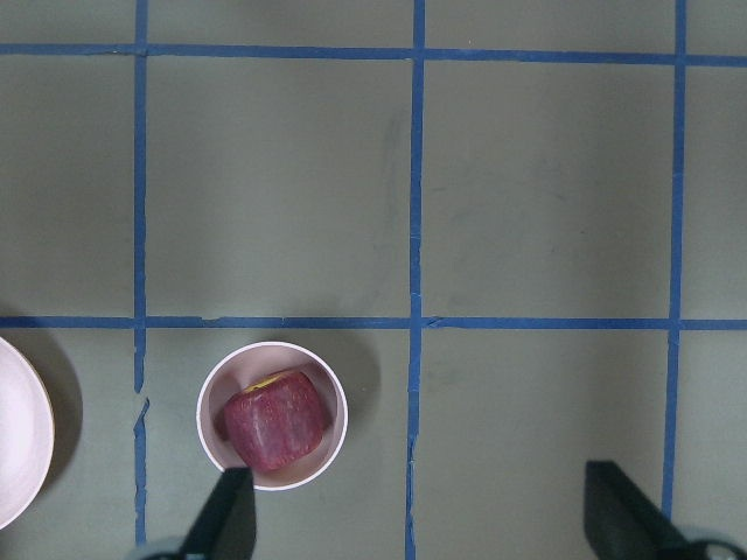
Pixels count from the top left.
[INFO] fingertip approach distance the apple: 26.6cm
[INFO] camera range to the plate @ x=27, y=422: 47.1cm
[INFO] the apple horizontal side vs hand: left
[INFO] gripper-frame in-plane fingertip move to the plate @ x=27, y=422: left by 31.9cm, down by 9.8cm
